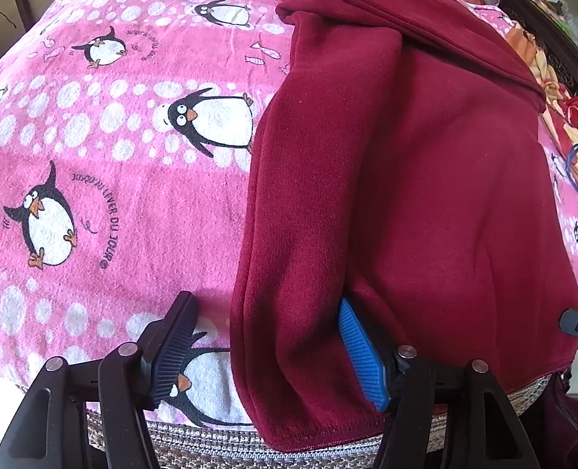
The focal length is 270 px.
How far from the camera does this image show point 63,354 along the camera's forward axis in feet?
0.269

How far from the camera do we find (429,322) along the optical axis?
4.69 inches

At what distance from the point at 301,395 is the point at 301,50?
20.8 centimetres

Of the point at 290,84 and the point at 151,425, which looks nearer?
the point at 151,425

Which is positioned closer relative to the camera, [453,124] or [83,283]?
[83,283]

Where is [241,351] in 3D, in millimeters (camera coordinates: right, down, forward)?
(-18, 45, 96)

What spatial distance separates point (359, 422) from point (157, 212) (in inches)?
5.11

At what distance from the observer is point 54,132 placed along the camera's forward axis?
0.354ft

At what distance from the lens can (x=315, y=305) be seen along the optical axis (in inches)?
3.96

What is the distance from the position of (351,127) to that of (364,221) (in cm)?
4.6

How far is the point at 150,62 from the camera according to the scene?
14.0 centimetres

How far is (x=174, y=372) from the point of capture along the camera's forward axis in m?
0.078

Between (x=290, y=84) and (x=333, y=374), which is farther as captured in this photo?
(x=290, y=84)

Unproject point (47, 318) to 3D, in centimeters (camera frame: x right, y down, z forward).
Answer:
(-11.4, 4.1, 8.4)

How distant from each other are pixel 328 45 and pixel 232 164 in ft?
0.414

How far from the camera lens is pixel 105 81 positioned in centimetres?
12.6

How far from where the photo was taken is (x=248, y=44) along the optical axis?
0.167 metres

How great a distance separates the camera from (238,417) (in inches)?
4.00

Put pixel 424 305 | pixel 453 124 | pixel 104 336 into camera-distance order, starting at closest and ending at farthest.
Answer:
pixel 104 336
pixel 424 305
pixel 453 124

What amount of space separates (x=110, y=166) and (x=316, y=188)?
10.8cm

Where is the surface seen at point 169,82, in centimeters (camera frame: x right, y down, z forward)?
(-7.5, -9.8, 14.0)

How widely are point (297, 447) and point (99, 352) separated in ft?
0.307

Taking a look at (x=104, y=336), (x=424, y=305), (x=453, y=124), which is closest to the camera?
(x=104, y=336)
